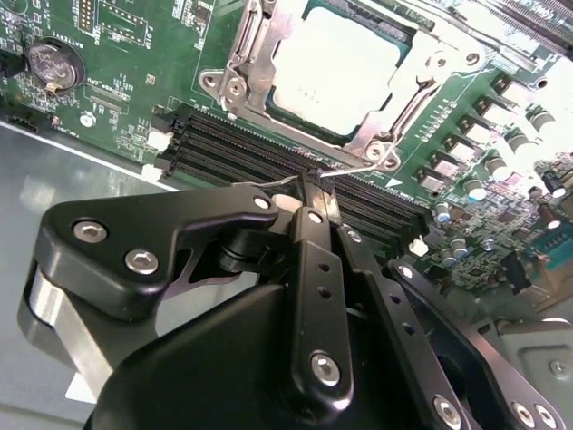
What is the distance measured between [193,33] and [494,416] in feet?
0.529

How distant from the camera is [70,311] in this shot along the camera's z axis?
2.69 inches

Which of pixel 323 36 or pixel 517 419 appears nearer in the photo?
pixel 517 419

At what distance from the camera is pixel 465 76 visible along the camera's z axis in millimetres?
146

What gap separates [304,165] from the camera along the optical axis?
183 millimetres

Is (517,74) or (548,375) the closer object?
(517,74)

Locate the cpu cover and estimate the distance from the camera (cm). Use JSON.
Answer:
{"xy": [252, 53], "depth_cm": 14.3}

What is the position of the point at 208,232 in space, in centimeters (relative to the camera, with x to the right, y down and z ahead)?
(-2.1, 0.5, 9.6)

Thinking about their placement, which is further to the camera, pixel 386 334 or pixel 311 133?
pixel 311 133

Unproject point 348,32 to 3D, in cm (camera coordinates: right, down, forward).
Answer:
(2.3, -6.8, 13.2)

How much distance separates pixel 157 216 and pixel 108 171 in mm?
122

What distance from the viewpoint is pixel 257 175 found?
0.190 metres

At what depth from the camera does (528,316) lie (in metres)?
0.206

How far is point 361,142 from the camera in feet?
0.537

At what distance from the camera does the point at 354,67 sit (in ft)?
0.463

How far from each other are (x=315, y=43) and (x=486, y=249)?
155mm

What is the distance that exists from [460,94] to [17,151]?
0.208 metres

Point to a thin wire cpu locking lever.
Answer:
[353, 169]

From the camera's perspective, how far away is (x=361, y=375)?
0.075m

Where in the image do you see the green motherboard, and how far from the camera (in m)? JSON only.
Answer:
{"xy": [131, 35], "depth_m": 0.150}
